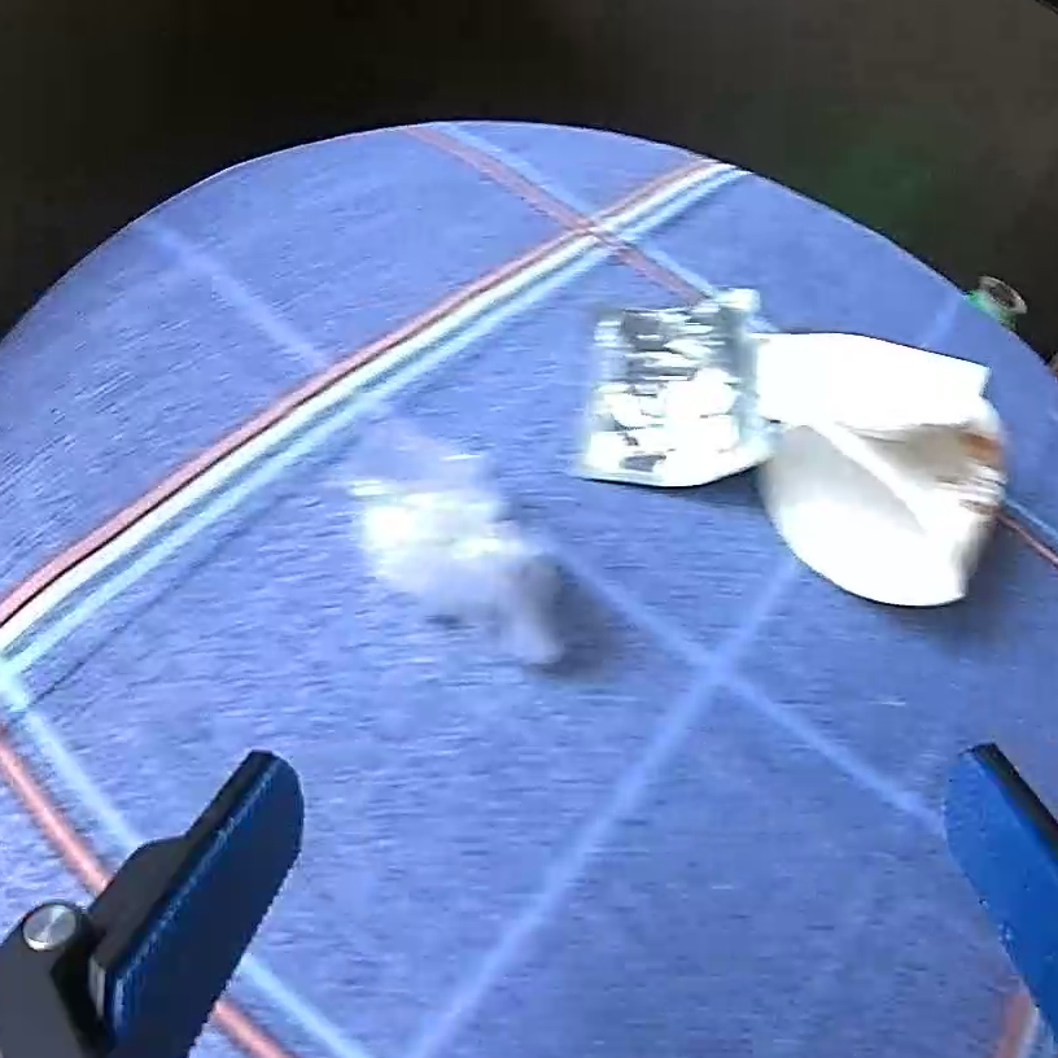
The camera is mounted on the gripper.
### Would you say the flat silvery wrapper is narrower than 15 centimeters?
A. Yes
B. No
A

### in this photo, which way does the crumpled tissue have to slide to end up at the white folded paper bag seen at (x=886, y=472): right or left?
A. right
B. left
A

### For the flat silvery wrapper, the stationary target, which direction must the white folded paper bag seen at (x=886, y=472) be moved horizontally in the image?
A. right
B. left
B

